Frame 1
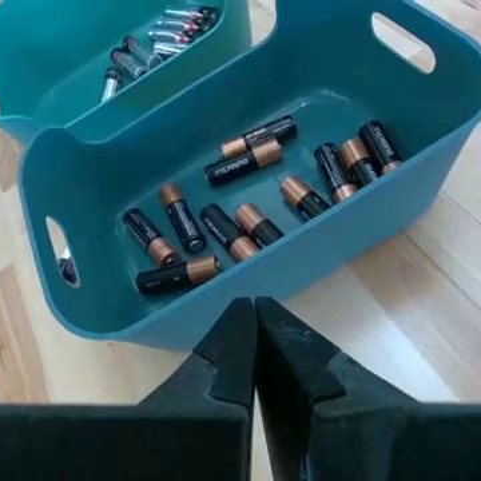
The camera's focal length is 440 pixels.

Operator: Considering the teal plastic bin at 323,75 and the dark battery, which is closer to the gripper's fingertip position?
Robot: The dark battery.
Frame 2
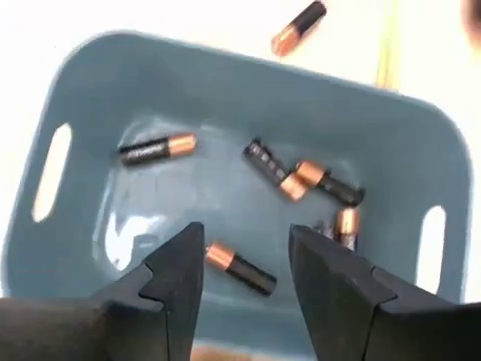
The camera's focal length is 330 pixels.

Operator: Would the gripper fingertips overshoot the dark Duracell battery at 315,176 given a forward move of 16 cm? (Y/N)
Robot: Y.
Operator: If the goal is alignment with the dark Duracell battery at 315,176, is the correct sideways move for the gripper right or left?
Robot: Right.
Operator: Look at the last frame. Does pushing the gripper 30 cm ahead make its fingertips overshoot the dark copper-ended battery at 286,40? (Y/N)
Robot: Y.
